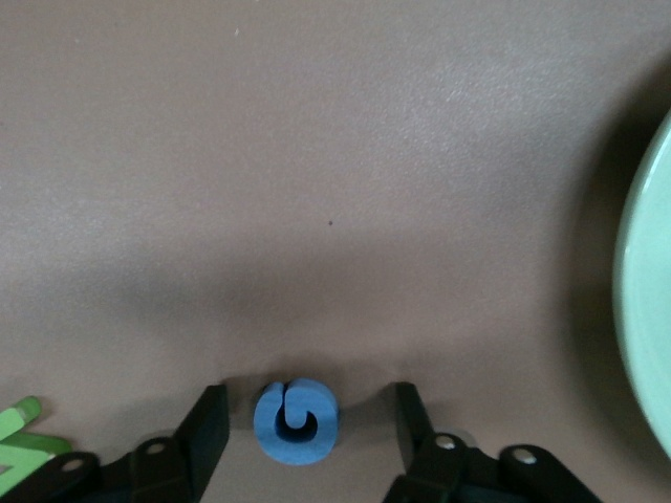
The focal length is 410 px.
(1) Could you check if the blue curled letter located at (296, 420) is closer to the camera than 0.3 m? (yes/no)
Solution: Yes.
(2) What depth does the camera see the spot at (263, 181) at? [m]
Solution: 0.144
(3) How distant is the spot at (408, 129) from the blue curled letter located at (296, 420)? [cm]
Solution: 11.3
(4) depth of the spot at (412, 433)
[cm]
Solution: 11.9
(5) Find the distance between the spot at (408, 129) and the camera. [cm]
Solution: 14.1
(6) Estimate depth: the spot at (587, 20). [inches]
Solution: 5.3
